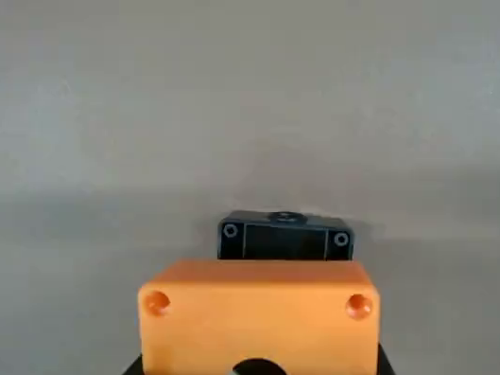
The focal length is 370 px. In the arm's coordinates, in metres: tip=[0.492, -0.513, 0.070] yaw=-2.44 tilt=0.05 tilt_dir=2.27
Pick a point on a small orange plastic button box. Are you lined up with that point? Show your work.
Small orange plastic button box: pixel (302, 317)
Spot straight below the gripper: (267, 351)
Gap right in the picture ≈ 0.014 m
Gap up in the picture ≈ 0.032 m
Picture right, in the arm's axes = (cos(yaw), sin(yaw)) = (cos(-2.44), sin(-2.44)) = (-0.764, -0.645)
Picture up, in the arm's axes = (-sin(yaw), cos(yaw)) = (0.645, -0.764)
Move = gap right × picture right + gap up × picture up = 0.014 × (-0.764, -0.645) + 0.032 × (0.645, -0.764) = (0.010, -0.033) m
Goal = tip + move = (0.492, -0.513) + (0.010, -0.033) = (0.502, -0.546) m
Length of the move = √(0.010² + (-0.033)²) = 0.034 m
Lined up (within 0.02 m)? 0.034 ≥ 0.02, so no
